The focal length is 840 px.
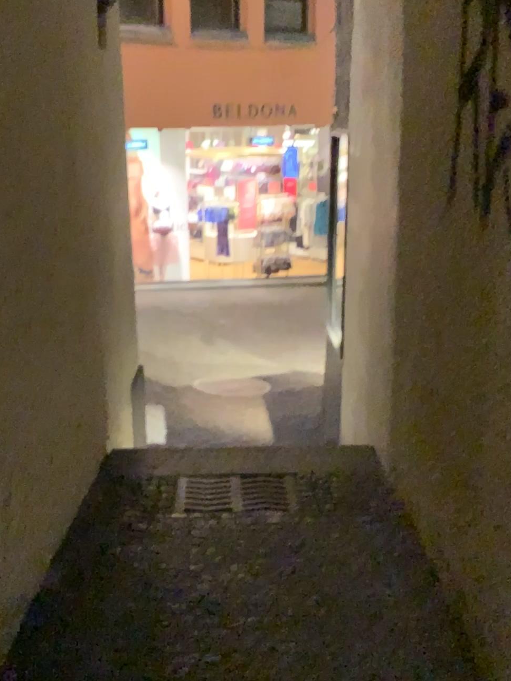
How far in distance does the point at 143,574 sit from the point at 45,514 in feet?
1.30

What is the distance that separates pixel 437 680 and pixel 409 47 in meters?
1.99

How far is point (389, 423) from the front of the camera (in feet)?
12.5

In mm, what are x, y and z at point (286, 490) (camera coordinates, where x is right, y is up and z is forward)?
(133, -648, 3637)

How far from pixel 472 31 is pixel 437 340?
93cm

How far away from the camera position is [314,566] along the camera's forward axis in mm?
2957

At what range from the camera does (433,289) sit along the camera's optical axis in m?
2.69

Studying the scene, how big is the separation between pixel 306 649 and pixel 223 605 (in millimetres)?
354

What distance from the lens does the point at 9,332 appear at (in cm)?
250

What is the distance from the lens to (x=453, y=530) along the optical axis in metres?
2.47

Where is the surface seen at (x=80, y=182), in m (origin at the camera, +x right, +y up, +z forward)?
(-0.74, 0.67, 3.54)

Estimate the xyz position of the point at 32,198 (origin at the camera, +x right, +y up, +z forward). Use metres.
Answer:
(-0.74, 0.47, 2.77)

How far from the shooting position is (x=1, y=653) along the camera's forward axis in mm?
2338

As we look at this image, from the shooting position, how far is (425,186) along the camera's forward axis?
2792mm

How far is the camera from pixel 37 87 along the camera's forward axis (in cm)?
284

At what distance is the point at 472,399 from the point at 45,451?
147 cm

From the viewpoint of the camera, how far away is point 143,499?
357 centimetres
